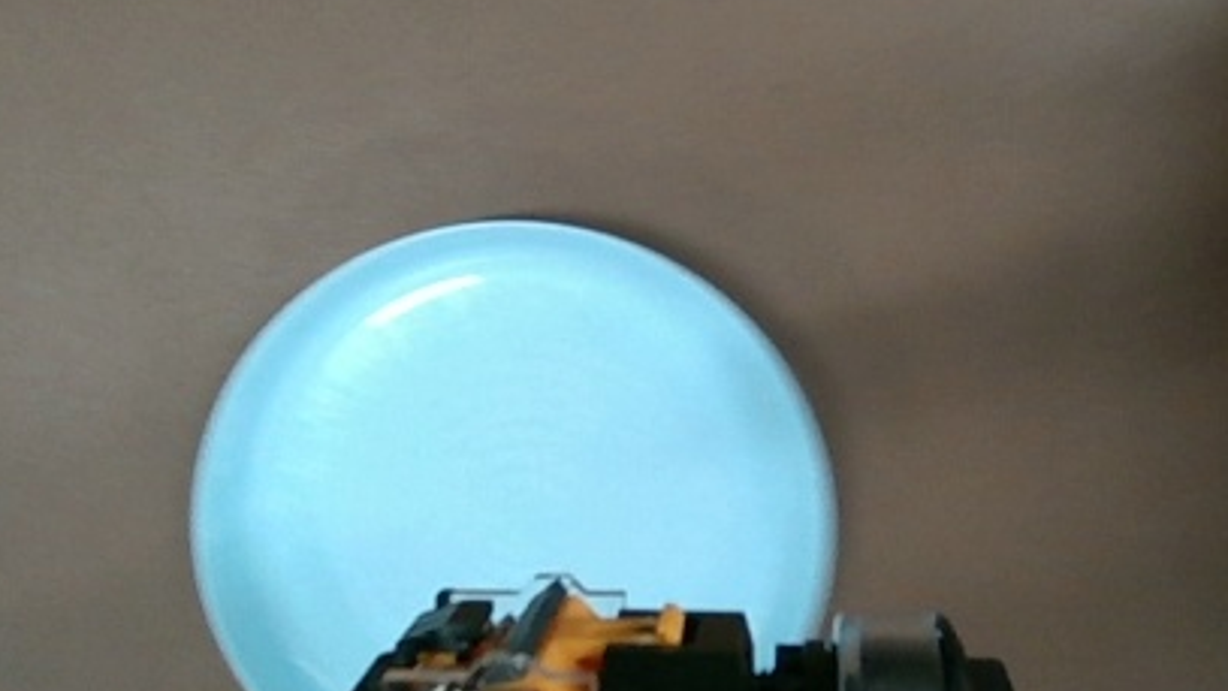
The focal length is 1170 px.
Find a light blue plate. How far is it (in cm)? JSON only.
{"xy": [505, 402], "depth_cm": 34.8}
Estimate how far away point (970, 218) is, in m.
0.359
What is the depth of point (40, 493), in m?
0.349
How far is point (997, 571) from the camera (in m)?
0.374
